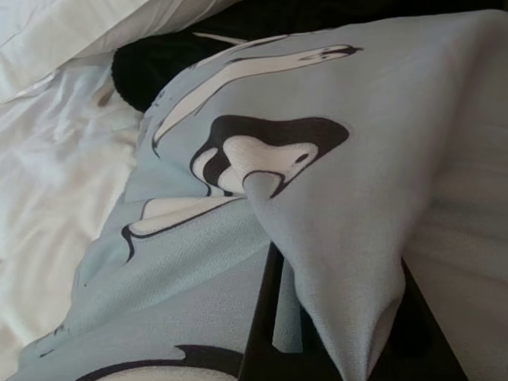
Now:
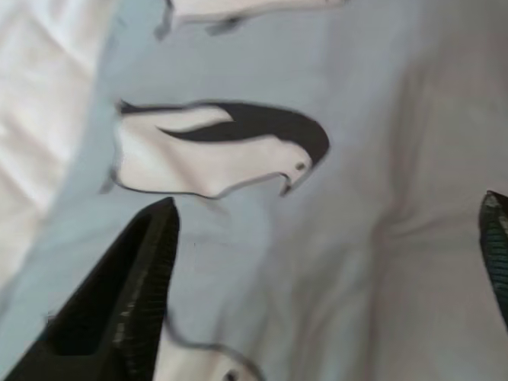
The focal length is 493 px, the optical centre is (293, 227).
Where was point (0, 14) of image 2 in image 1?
[53, 234]
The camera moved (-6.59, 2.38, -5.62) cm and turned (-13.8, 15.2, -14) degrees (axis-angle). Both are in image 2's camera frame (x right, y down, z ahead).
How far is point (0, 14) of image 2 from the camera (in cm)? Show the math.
Same point in image 1: (53, 234)
Lens distortion: small
Without the rotation = (53, 234) rotated by (13.8, -15.2, 14) degrees = (-130, 10)
Parallax in x = -130 - 0 = -130 px
Pixels from centre = -130 - 293 = -423 px
Depth = (focal length × move right - pixels from centre × move ahead) / parallax = (493 × (-6.59) - (-423) × (-5.62)) / (-130) = (-3248.87 - 2377.26) / (-130) = -5626.13 / (-130) = 43.3 cm
